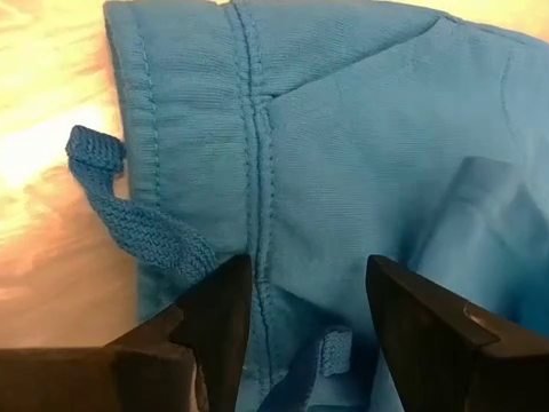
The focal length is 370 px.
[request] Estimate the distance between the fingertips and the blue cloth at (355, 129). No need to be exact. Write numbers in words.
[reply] two inches
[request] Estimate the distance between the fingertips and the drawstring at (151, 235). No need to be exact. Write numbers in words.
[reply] two inches
